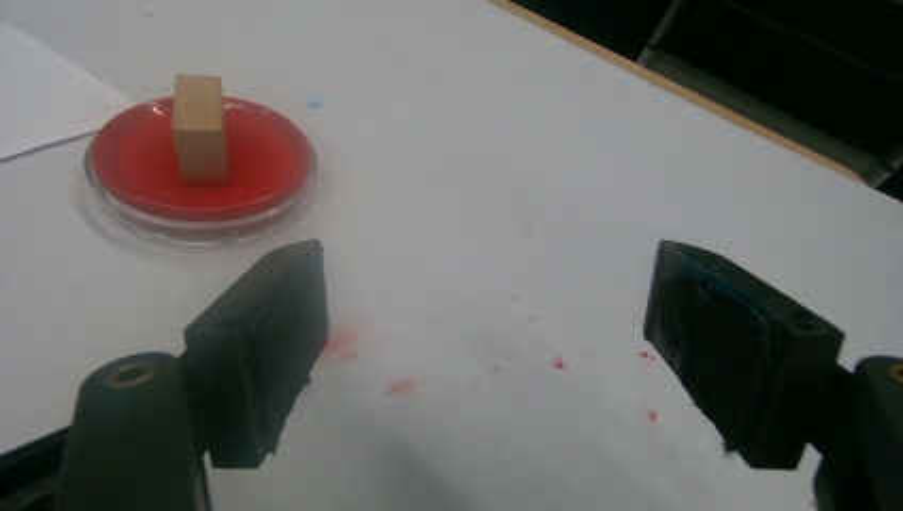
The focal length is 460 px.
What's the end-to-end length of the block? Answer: From one end to the other, the block is roughly 4.0 centimeters.
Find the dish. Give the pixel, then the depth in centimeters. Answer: x=269, y=162, 18.3 centimeters
